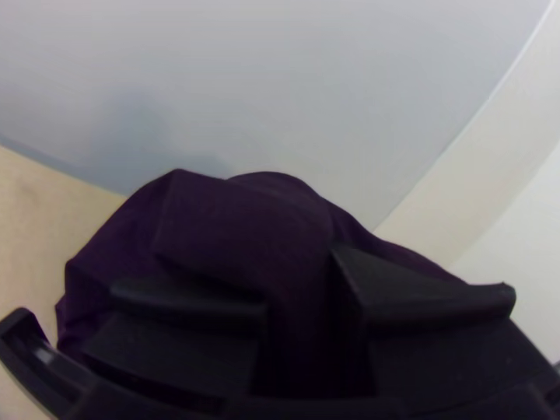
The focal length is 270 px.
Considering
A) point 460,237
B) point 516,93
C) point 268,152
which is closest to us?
point 268,152

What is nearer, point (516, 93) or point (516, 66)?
point (516, 66)

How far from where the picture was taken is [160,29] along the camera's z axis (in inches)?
7.46

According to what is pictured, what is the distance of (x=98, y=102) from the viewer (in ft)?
0.70

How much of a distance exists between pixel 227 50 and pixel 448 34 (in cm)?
31.1

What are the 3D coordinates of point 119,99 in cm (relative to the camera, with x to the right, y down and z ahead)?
(-17.1, -10.5, 22.3)

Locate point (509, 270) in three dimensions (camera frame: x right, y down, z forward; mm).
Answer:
(1088, 341, 917)

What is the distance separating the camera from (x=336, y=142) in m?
0.36

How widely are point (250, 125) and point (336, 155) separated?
0.14 meters

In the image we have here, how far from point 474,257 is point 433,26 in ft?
4.05

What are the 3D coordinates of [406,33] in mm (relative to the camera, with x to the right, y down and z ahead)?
(155, -223, 255)

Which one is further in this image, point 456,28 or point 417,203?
point 417,203

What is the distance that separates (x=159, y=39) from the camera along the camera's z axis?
0.643 ft

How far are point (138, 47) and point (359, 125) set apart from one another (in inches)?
11.72

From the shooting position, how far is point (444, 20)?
9.67 inches

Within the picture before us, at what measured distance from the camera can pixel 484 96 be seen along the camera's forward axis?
38.1 cm

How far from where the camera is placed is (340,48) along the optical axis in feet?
0.84

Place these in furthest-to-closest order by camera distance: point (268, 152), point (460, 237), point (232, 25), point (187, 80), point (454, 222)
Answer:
point (460, 237), point (454, 222), point (268, 152), point (187, 80), point (232, 25)

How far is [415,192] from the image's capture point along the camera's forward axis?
52.1 cm

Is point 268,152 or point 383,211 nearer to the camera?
point 268,152

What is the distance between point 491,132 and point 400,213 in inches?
12.17

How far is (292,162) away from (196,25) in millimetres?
218

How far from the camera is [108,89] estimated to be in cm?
21.0
